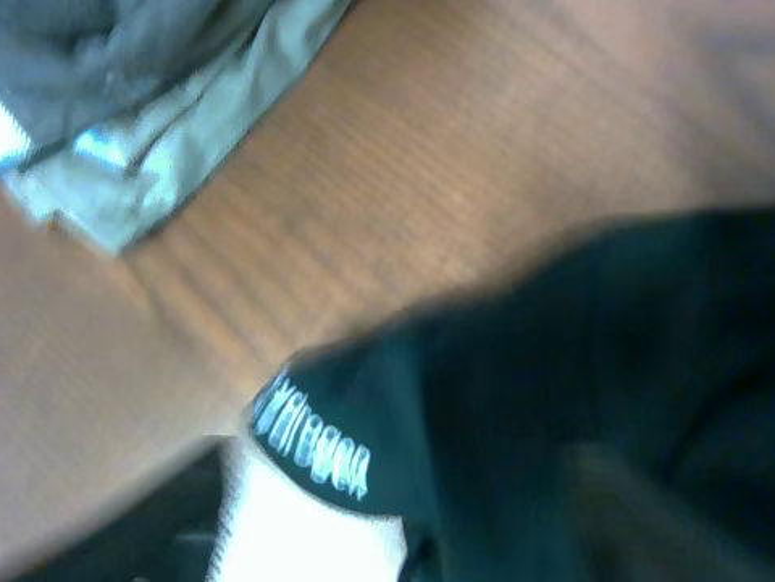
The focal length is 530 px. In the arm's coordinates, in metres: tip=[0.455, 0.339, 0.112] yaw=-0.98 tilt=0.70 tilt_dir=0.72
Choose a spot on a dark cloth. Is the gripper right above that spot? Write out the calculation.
Dark cloth: pixel (707, 345)
Going straight down, the gripper lands at: (433, 459)
Offset right in the image ≈ 0.103 m
Offset up in the image ≈ 0.040 m
Image right, in the arm's axes = (cos(yaw), sin(yaw)) = (cos(-0.98), sin(-0.98)) = (0.557, -0.830)
Image up, in the arm's axes = (-sin(yaw), cos(yaw)) = (0.830, 0.557)
Move = offset right × image right + offset up × image up = 0.103 × (0.557, -0.830) + 0.040 × (0.830, 0.557) = (0.091, -0.063) m
Target = tip + move = (0.455, 0.339) + (0.091, -0.063) = (0.546, 0.276) m
Distance to move = √(0.091² + (-0.063)²) = 0.111 m
Lined up (within 0.02 m)? 0.111 ≥ 0.02, so no
